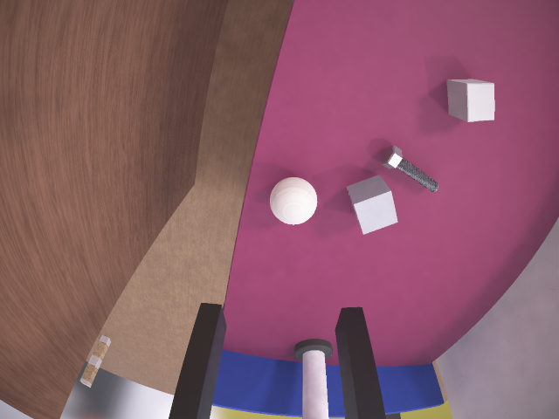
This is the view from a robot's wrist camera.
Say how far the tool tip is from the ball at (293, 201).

roughly 6.8 inches

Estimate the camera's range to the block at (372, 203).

roughly 11.2 inches

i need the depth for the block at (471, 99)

roughly 8.3 inches

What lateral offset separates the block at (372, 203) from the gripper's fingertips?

right by 4.0 inches

